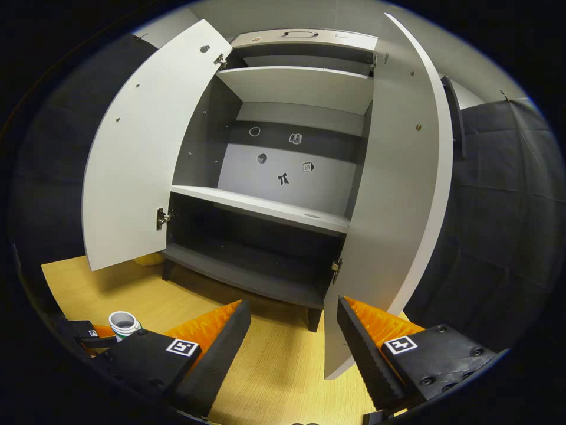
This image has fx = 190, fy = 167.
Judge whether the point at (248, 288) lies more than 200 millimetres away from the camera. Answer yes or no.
yes
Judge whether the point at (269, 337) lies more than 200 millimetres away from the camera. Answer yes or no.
yes
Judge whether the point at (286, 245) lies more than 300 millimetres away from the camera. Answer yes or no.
yes
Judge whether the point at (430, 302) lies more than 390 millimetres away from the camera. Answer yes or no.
yes
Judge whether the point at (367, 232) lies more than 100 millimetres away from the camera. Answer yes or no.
yes
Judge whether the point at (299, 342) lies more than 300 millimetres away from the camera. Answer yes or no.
yes
